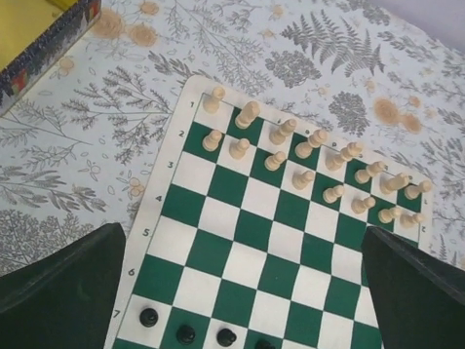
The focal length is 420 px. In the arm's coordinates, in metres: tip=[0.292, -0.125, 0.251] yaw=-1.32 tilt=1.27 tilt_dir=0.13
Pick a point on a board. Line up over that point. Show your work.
Board: pixel (242, 261)
Going straight down, the gripper lands at: (147, 300)
Gap right in the picture ≈ 0.087 m
Gap up in the picture ≈ 0.041 m
Picture right, in the arm's axes = (cos(yaw), sin(yaw)) = (cos(-1.32), sin(-1.32)) = (0.248, -0.969)
Picture up, in the arm's axes = (-sin(yaw), cos(yaw)) = (0.969, 0.248)
Move = gap right × picture right + gap up × picture up = 0.087 × (0.248, -0.969) + 0.041 × (0.969, 0.248) = (0.061, -0.074) m
New position = tip + move = (0.292, -0.125) + (0.061, -0.074) = (0.353, -0.199) m
Distance to move = √(0.061² + (-0.074)²) = 0.096 m
Lined up already (within 0.02 m)? 0.096 ≥ 0.02, so no
